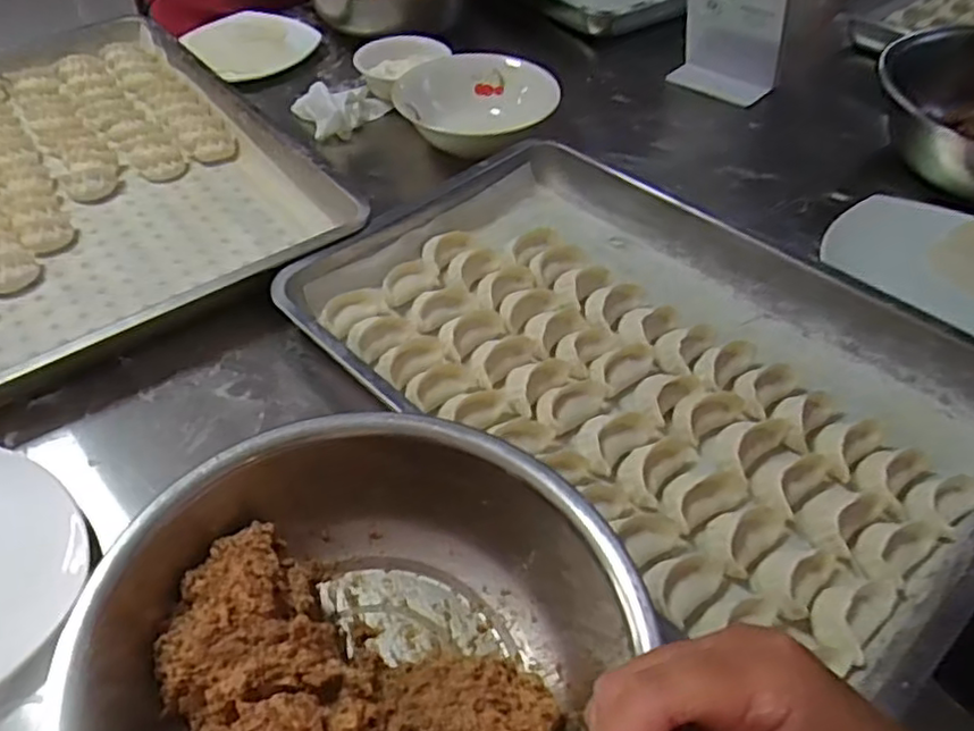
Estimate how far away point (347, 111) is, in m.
0.82
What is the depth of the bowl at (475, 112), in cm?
79.8
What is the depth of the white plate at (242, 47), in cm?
95.3
